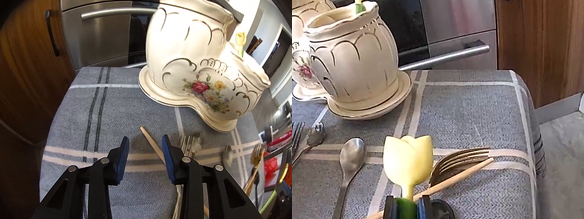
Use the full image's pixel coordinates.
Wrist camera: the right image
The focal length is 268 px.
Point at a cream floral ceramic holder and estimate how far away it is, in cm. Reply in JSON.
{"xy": [343, 60], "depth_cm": 23.3}
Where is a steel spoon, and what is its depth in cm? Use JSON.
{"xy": [352, 155], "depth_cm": 24.3}
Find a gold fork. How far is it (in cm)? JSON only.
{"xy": [460, 158], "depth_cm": 21.3}
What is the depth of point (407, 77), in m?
0.305
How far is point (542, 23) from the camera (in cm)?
66.0
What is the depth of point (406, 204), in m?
0.114
